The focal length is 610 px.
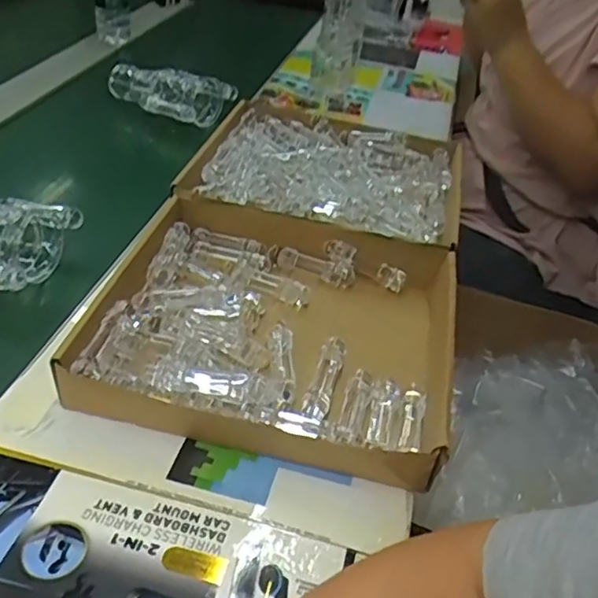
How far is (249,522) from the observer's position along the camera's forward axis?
0.44 m

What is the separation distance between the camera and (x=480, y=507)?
29.16 inches

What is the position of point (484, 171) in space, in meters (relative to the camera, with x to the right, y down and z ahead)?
(0.307, -0.212, 1.017)

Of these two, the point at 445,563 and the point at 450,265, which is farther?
the point at 450,265

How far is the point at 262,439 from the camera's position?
46.2 centimetres

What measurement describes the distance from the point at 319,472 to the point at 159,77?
0.73m

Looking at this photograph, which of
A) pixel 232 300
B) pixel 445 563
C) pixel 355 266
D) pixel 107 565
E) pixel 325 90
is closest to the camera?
pixel 445 563

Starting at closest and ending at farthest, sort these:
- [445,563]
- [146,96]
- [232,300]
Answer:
[445,563], [232,300], [146,96]

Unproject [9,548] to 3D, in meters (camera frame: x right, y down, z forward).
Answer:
(-0.192, 0.165, 0.407)

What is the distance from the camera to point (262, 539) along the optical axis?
0.43 metres

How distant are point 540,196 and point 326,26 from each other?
47.3cm

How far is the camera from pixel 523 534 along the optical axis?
0.35 meters

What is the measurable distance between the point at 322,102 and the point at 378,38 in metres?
0.49

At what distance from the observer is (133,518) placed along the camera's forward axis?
0.43 m

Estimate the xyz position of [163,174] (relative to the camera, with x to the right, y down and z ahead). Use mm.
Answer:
(-210, -193, 953)

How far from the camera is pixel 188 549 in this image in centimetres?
42.0

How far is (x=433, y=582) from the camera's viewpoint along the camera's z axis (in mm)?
343

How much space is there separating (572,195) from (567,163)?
0.06 m

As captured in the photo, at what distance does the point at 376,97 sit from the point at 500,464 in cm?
76.7

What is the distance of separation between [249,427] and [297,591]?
114 mm

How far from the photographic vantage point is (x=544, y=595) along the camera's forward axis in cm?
31.5

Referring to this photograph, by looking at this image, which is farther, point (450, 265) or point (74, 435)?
point (450, 265)
